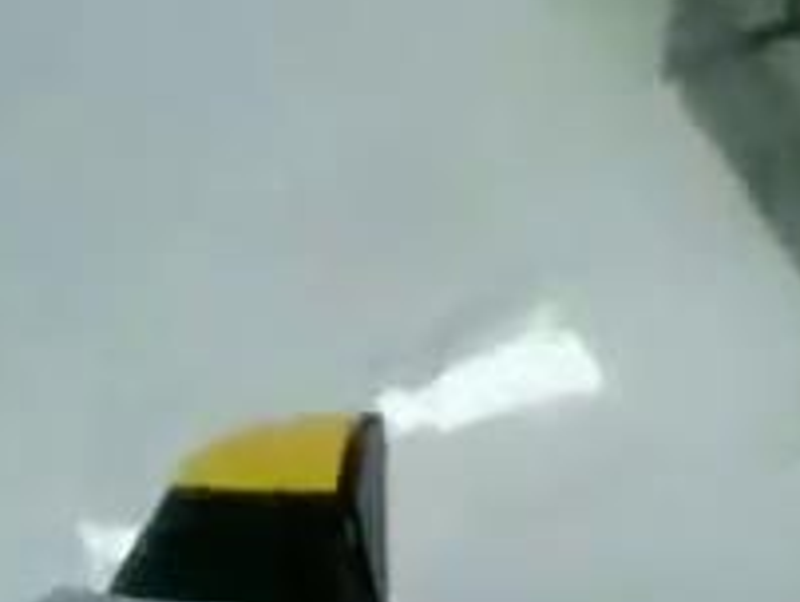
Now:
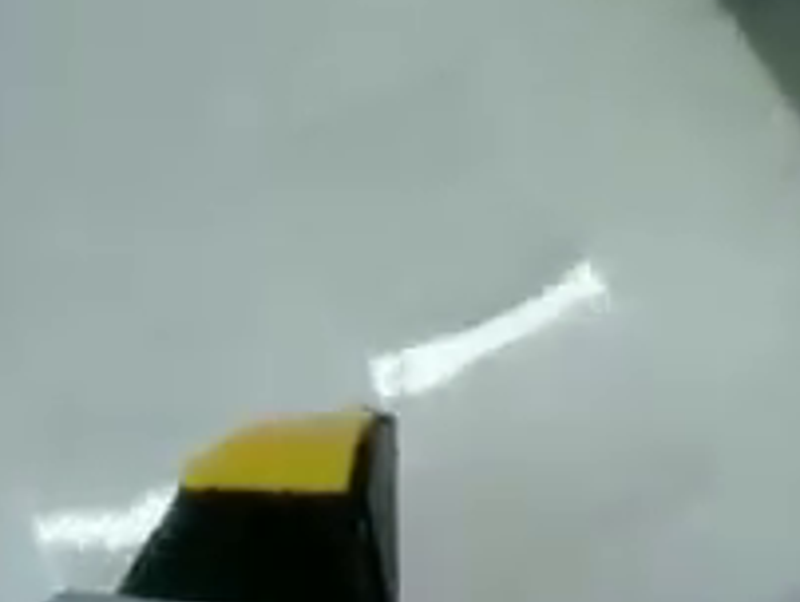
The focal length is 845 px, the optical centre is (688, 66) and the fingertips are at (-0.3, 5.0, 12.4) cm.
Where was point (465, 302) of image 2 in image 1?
[429, 345]
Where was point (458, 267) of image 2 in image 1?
[429, 315]
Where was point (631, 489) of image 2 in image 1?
[578, 502]
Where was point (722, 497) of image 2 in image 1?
[668, 515]
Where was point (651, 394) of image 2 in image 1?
[596, 420]
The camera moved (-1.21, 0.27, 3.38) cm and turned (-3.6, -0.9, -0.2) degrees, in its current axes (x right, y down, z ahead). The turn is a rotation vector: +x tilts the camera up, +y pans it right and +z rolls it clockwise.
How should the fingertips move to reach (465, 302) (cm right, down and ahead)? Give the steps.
Same point in image 1: (429, 345)
Lens distortion: too large to triangulate
Estimated depth ≈ 16.7 cm
Right of the camera ≈ -4.6 cm
Down from the camera ≈ 4.9 cm
From the fingertips = (right, down, depth) − fingertips = (-4.6, 4.9, 16.7) − (-0.3, 5.0, 12.4) = (-4.3, -0.1, 4.3) cm
Between the fingers? no
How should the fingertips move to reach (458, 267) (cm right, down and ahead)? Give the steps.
Same point in image 1: (429, 315)
Lens distortion: too large to triangulate
Estimated depth ≈ 17.1 cm
Right of the camera ≈ -4.9 cm
Down from the camera ≈ 4.3 cm
From the fingertips = (right, down, depth) − fingertips = (-4.9, 4.3, 17.1) − (-0.3, 5.0, 12.4) = (-4.6, -0.7, 4.7) cm
Between the fingers? no
